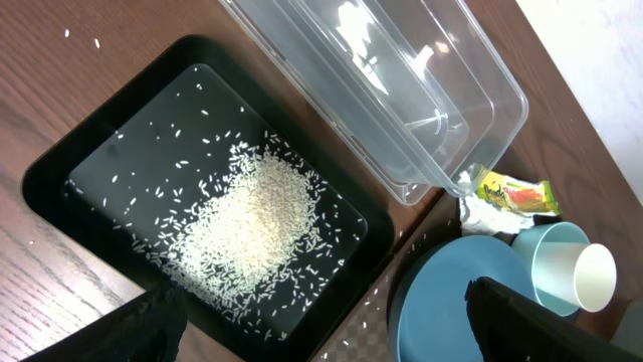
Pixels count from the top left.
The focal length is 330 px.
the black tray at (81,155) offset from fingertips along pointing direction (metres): 0.177
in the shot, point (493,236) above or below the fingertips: above
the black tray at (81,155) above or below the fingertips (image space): above
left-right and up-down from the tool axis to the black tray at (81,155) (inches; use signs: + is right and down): [-7.8, 1.0]
